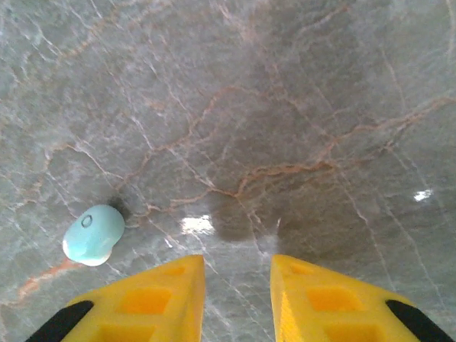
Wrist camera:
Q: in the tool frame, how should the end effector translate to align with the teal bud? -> Left by 51 mm and up by 1 mm.
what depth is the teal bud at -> 105 mm.
